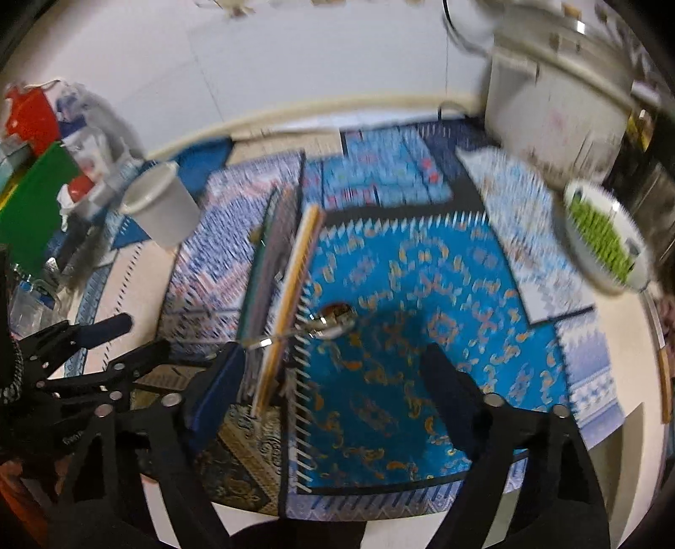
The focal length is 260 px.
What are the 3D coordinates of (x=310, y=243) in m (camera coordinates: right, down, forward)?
(-0.021, -0.039, 0.283)

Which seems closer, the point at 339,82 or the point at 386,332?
the point at 386,332

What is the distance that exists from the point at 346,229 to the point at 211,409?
24.0 centimetres

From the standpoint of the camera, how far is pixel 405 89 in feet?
1.231

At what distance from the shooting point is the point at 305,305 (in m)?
0.250

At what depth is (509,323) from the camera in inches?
8.00

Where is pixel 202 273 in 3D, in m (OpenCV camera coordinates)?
(-0.156, -0.007, 0.293)

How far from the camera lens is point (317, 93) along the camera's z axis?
39.0 centimetres

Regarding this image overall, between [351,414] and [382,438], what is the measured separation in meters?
0.033

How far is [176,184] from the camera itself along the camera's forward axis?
27.7cm

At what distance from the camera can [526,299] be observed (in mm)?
210

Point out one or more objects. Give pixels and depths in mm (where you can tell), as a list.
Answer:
- white rice cooker (556, 97)
- green box (33, 198)
- chopsticks (291, 290): 258 mm

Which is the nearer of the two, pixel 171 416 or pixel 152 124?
pixel 171 416

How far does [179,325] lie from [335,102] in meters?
0.440

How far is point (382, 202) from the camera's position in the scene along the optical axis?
30.0cm

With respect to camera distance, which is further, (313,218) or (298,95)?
(298,95)

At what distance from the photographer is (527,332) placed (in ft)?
0.638

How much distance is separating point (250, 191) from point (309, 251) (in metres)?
0.155
